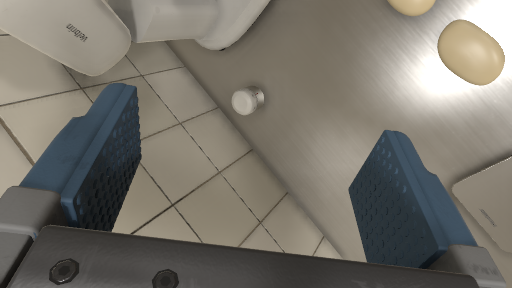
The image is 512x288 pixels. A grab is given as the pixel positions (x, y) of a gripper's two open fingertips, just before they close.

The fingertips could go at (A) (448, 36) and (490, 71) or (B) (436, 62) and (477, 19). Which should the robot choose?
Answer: B

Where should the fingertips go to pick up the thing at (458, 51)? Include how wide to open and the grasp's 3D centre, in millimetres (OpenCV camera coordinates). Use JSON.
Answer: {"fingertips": [[446, 73], [495, 30]], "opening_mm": 90, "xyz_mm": [361, -154, 533]}

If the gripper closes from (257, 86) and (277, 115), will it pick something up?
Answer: No

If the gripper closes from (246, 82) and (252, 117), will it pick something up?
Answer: Yes

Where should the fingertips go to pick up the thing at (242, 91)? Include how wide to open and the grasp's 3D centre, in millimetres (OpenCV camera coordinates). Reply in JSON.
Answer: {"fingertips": [[241, 84], [255, 115]], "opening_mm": 81, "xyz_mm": [-18, -106, 760]}

